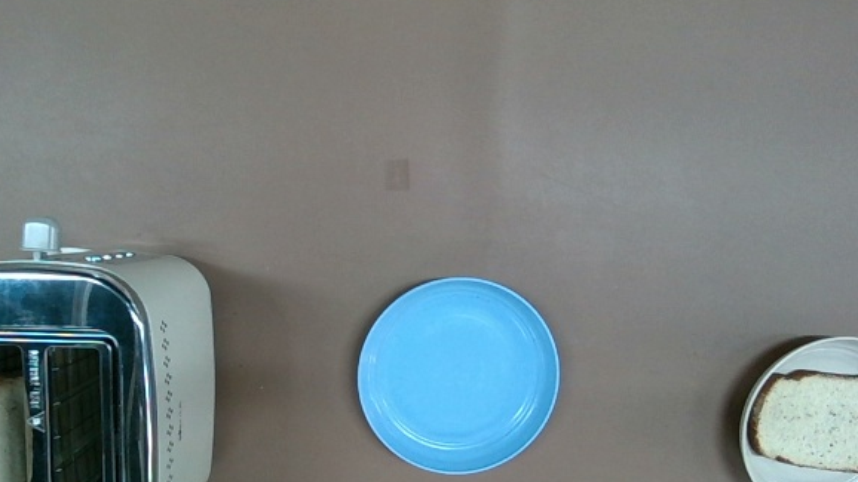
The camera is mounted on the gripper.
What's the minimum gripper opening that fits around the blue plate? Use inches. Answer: 7.8 inches
